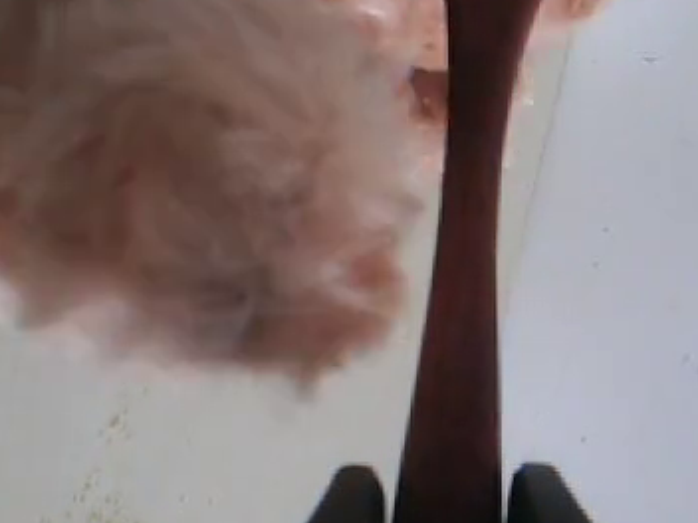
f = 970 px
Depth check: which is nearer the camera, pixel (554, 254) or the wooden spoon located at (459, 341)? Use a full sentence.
Of pixel (554, 254) and the wooden spoon located at (459, 341), nearest the camera position is the wooden spoon located at (459, 341).
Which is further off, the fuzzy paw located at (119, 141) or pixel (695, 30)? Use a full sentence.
Of the pair the fuzzy paw located at (119, 141) and pixel (695, 30), the one farther out is pixel (695, 30).
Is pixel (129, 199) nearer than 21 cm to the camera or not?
Yep.
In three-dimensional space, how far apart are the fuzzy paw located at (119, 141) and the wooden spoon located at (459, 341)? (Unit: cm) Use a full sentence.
A straight line from the fuzzy paw located at (119, 141) to the wooden spoon located at (459, 341) would be 4 cm long.
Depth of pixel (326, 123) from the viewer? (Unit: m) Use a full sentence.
Pixel (326, 123) lies at roughly 0.09 m from the camera.
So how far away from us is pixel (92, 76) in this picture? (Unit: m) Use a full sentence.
Pixel (92, 76) sits 0.09 m from the camera.
